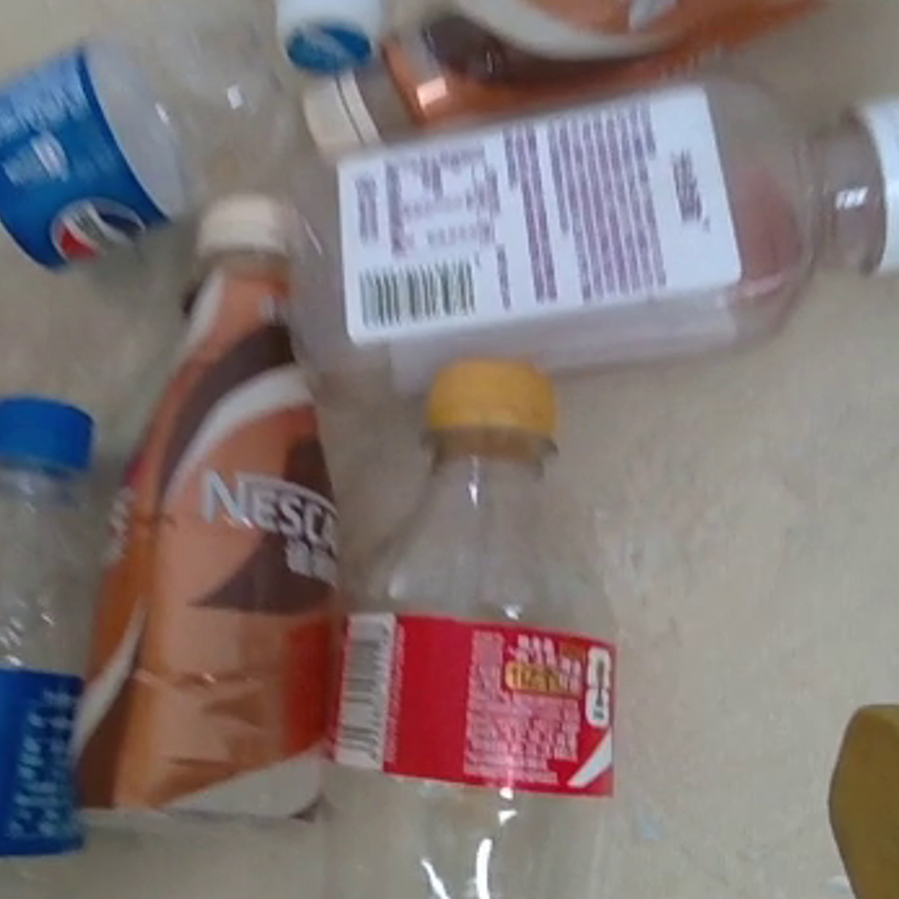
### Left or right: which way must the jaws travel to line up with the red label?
right

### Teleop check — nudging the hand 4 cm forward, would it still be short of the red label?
yep

